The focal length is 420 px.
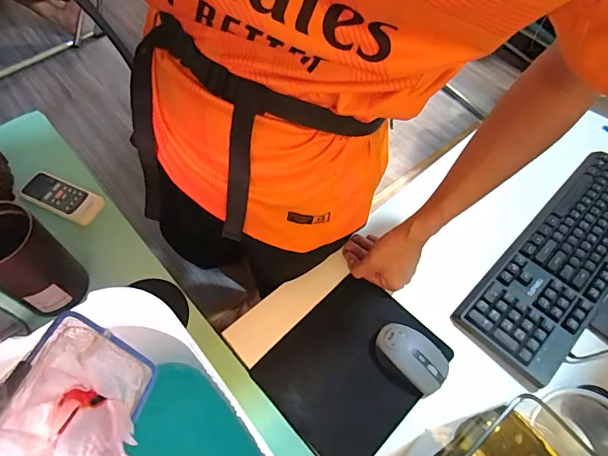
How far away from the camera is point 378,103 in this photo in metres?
0.362

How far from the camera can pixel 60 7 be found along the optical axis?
6.411 feet

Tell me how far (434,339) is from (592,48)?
390mm

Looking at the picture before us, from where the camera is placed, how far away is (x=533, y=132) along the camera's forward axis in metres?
0.419

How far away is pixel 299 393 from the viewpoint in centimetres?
53.6

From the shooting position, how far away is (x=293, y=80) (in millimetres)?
340

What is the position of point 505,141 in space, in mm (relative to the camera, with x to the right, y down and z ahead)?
(211, -90, 437)

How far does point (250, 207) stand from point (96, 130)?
5.337 feet

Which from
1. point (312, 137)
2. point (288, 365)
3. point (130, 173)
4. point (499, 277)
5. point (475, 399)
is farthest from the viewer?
point (130, 173)

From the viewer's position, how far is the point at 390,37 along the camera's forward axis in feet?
0.956

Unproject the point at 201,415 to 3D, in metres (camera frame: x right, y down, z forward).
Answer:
(-0.110, 0.203, 0.450)

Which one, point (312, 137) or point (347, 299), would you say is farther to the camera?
point (347, 299)

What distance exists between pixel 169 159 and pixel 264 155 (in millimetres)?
169

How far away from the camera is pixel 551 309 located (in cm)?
57.4

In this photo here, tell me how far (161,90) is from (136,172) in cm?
144.3

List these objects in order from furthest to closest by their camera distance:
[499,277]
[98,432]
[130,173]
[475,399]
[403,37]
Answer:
1. [130,173]
2. [475,399]
3. [499,277]
4. [403,37]
5. [98,432]

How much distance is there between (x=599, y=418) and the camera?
0.451 m

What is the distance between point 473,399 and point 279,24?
0.635 m

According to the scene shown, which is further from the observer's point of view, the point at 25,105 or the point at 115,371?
the point at 25,105

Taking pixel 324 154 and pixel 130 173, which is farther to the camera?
pixel 130 173

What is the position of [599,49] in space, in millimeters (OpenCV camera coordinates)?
(201, -121, 284)

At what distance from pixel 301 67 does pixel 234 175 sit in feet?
0.473

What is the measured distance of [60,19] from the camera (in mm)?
1970
